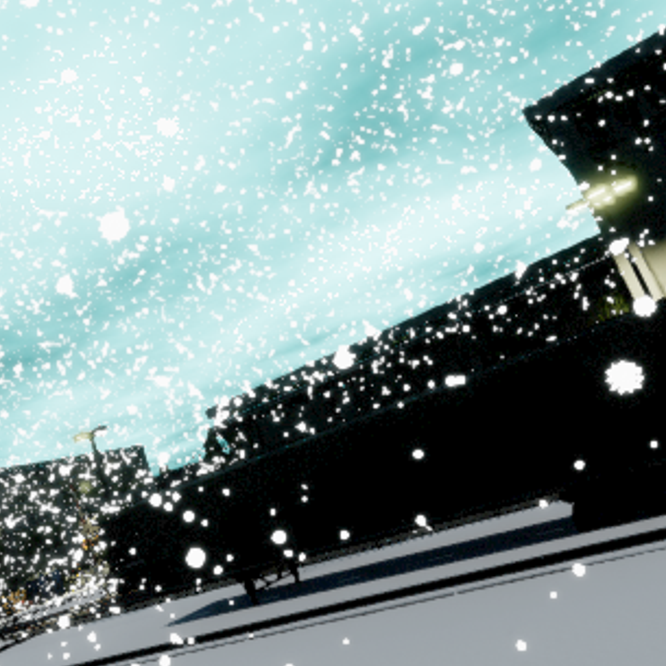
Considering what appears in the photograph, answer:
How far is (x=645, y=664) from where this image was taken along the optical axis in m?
7.93

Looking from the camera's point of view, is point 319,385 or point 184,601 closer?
point 184,601

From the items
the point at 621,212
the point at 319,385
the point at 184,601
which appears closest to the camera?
the point at 184,601

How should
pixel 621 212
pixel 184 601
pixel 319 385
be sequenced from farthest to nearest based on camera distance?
pixel 319 385 → pixel 621 212 → pixel 184 601

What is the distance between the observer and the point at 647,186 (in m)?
33.5

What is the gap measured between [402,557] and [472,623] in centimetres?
780

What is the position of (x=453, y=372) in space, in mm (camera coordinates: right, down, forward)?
(5834, 2143, 38744)

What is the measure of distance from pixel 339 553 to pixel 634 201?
804 inches

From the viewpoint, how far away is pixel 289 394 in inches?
1996

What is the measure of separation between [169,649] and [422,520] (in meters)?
9.89

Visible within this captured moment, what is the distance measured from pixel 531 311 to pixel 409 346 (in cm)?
750

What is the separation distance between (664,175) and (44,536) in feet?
225

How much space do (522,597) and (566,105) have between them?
2757 centimetres

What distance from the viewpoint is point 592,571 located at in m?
12.7

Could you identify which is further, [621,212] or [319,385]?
[319,385]

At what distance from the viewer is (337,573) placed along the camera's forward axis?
20162 millimetres

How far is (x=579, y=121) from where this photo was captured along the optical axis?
114 ft

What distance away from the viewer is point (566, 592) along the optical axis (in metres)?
11.8

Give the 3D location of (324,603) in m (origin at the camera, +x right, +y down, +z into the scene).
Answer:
(-0.36, 5.97, 15.53)

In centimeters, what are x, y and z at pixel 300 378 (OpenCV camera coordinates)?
(-289, 341, 5107)

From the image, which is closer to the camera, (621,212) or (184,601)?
(184,601)

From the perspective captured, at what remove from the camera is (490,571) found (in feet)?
46.7

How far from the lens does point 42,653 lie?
74.5ft
